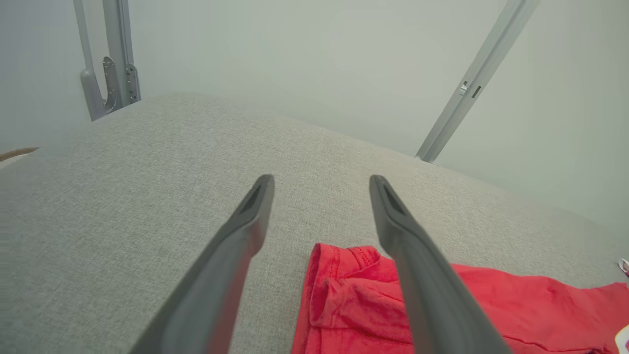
### Find the distance between the surface at (294, 90) and the camera. (Unit: centimetres) Leave out the unit.
72.3

### From the camera, how far is the surface at (529, 305), in centimetres? Leave out the unit.
22.5

### Which is further off, the surface at (560, 72) or the surface at (292, 256)?
surface at (560, 72)

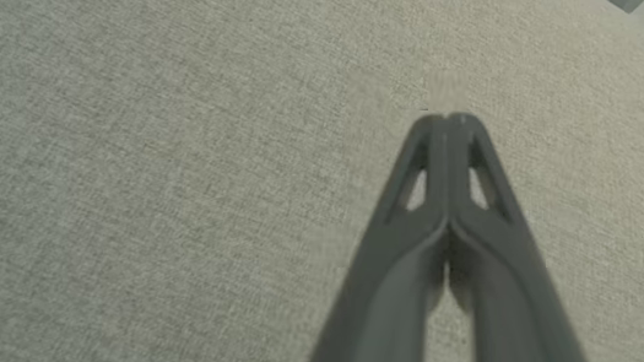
### Find the distance between the surface at (464, 17) and the camera. (Unit: centimetres) Leave out the unit.
30.2

### From the camera, how far is the surface at (564, 87), in centimetres? Leave out the unit.
30.8

### Which is further off, the surface at (350, 54) or the surface at (80, 182)?
surface at (350, 54)

